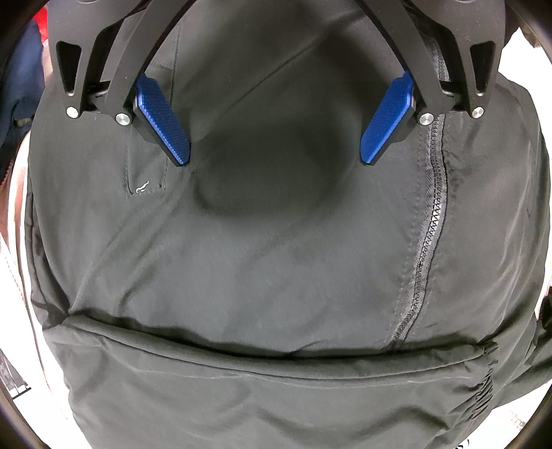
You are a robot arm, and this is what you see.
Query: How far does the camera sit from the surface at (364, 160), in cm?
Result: 10.3 cm
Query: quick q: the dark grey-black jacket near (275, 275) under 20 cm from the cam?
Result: Yes
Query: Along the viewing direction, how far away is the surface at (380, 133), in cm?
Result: 8.3 cm
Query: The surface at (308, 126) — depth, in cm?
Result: 10.7 cm
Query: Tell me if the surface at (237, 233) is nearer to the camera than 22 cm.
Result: Yes
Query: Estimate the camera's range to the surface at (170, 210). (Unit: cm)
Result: 11.4 cm
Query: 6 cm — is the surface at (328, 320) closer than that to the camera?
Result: No
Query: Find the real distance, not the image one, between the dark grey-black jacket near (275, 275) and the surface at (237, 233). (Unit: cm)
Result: 3.0 cm
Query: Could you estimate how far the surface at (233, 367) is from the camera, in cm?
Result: 10.2 cm
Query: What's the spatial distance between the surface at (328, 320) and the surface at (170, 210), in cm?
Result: 11.3 cm
